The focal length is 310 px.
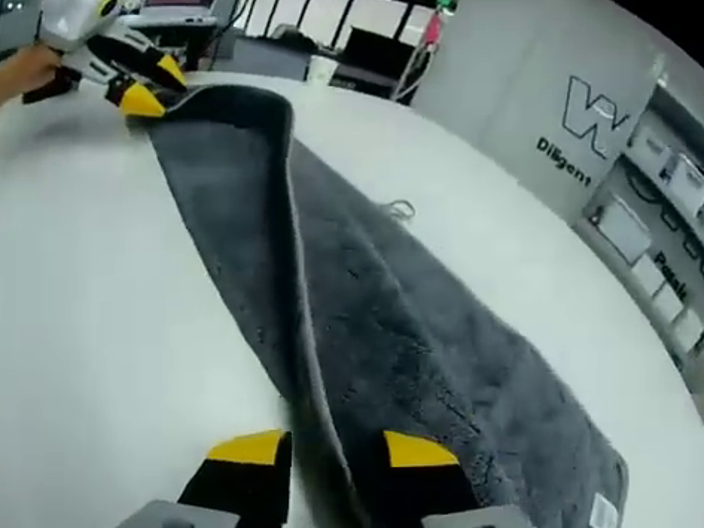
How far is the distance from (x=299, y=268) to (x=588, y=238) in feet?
7.730

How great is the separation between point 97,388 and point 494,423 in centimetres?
20.6

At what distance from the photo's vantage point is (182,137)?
0.263 m

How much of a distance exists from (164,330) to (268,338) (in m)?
0.053

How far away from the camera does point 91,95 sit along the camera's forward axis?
32.3 cm

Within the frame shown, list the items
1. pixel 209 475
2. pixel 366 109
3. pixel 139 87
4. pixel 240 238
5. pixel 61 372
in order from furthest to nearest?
pixel 366 109
pixel 139 87
pixel 240 238
pixel 61 372
pixel 209 475

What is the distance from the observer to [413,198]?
362 mm

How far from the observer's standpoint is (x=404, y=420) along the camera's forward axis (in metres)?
0.127

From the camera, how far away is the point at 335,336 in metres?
0.159

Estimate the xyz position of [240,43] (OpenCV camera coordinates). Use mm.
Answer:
(-896, -1947, 2124)

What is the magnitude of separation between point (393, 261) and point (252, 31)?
260.63 inches

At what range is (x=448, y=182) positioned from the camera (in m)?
0.481

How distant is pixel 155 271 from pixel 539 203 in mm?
928

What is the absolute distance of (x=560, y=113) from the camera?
186.6 centimetres

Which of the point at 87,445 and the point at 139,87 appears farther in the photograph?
the point at 139,87

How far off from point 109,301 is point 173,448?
0.085 meters

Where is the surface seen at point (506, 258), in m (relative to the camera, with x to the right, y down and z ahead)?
(0.189, -0.010, 0.353)

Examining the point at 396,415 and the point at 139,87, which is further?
the point at 139,87

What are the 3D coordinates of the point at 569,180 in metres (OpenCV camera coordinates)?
(1.701, -0.677, 1.974)

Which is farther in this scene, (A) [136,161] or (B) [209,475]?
(A) [136,161]

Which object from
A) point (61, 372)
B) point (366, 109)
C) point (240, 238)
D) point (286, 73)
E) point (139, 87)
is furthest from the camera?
point (286, 73)

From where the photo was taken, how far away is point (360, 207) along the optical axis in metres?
0.277

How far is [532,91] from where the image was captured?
6.374 feet
